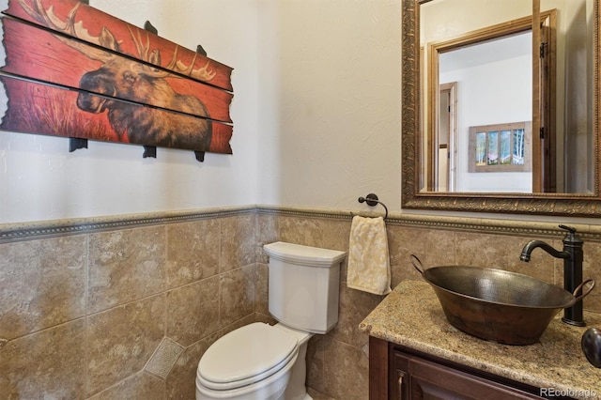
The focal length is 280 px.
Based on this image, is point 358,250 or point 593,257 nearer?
point 593,257

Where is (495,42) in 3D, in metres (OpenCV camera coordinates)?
(0.78, -0.63, 1.14)

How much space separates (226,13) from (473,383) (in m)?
1.95

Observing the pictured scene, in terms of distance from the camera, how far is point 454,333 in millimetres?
812

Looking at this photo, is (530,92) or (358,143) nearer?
(530,92)

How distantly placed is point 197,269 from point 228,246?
0.73 ft

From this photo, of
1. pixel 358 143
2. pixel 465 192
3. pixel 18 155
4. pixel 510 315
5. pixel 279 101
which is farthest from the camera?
pixel 279 101

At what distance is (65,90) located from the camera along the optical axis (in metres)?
1.02

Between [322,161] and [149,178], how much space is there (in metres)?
0.86

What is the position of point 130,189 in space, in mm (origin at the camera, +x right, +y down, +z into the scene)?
(-734, -47, 1230)

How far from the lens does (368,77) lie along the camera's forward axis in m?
1.40

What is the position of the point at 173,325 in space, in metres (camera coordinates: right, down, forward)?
(-0.62, 0.61, 1.38)

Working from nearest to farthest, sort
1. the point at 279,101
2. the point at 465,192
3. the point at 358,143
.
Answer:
the point at 465,192 < the point at 358,143 < the point at 279,101

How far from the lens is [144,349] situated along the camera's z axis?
1.26m

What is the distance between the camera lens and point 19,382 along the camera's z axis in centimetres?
94

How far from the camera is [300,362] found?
1.52 m

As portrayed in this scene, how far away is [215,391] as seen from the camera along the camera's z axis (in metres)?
1.08

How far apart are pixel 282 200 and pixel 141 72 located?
0.94 metres

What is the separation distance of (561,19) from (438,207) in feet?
2.60

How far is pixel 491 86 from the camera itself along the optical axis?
1131 mm

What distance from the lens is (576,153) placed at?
100 centimetres

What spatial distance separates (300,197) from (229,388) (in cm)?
97
